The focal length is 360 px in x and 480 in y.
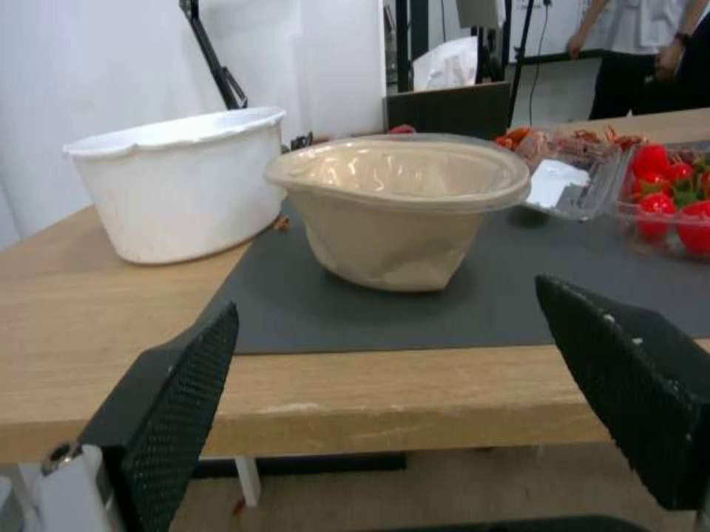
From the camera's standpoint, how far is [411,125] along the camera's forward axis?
668mm

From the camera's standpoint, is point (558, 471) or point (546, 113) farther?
point (546, 113)

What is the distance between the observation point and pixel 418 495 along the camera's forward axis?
1025mm

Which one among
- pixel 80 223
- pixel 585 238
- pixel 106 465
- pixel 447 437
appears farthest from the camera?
pixel 80 223

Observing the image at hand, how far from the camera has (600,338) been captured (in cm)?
8.9

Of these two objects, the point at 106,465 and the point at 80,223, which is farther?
the point at 80,223

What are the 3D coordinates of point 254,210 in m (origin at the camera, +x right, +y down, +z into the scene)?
(-0.105, -0.049, 0.379)

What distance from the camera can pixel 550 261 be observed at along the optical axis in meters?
0.29

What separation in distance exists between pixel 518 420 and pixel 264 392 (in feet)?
0.44

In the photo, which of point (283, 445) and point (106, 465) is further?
point (283, 445)

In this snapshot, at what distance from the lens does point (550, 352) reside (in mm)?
205

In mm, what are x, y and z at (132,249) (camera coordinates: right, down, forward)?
(-218, -17, 354)

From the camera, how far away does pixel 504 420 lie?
18.0 centimetres

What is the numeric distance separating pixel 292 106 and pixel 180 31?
0.26m

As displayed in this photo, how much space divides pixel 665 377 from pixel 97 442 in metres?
0.11

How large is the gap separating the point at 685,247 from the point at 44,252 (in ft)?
2.11

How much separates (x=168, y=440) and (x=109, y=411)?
0.48 inches

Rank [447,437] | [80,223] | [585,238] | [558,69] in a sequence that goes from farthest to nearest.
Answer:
[558,69]
[80,223]
[585,238]
[447,437]

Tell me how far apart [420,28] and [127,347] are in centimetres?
80.5

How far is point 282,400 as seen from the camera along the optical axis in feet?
0.64

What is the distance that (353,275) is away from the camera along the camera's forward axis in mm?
271

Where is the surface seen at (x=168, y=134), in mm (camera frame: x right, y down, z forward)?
(-250, -141, 485)

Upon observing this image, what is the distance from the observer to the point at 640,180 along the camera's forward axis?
33.1 centimetres
